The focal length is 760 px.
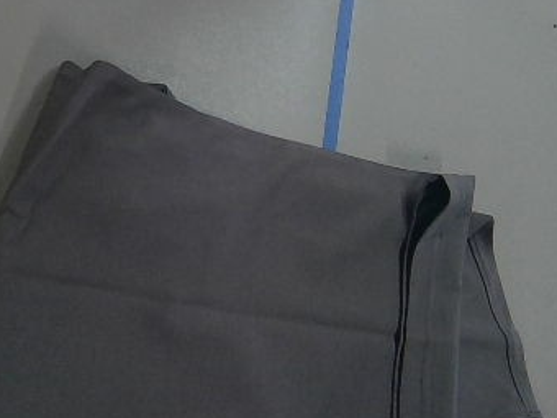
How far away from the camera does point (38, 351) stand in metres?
0.340

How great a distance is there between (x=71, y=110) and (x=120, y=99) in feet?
0.090

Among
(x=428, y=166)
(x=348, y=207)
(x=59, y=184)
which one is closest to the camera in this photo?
(x=59, y=184)

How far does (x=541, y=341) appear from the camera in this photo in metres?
0.527

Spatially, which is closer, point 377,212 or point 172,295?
point 172,295

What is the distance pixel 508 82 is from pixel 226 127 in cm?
23.5

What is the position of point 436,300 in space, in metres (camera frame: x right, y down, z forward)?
(0.096, 0.056, 0.480)

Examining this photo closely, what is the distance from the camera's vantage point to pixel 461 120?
0.518 meters

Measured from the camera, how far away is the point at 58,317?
0.348 meters

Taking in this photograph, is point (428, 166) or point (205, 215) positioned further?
point (428, 166)

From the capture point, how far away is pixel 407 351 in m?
0.460

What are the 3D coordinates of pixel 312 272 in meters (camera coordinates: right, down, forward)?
(0.018, 0.036, 0.432)

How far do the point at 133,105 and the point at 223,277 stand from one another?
0.101m

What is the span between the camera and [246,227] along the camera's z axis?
1.356 feet

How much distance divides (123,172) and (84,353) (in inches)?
3.57

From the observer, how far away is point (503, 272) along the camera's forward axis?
518mm

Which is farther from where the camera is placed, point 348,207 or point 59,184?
point 348,207

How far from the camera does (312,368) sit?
1.387 ft

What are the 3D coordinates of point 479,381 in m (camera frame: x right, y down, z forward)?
(0.123, 0.106, 0.487)

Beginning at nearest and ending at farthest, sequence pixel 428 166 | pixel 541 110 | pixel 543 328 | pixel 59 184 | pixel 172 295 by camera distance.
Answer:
1. pixel 59 184
2. pixel 172 295
3. pixel 428 166
4. pixel 543 328
5. pixel 541 110

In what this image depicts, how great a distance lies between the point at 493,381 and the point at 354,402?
10.9 centimetres

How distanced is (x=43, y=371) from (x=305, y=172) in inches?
7.26

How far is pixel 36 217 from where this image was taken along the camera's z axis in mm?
349
